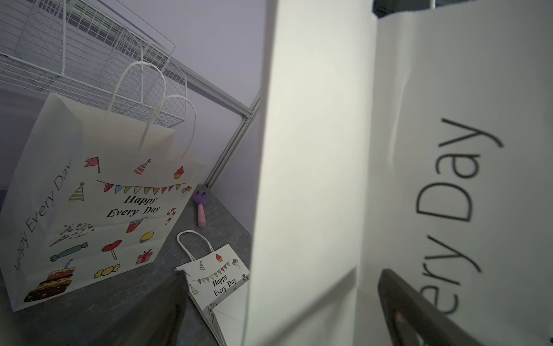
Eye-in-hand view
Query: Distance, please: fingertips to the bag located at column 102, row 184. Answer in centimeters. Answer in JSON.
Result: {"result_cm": 31.3}
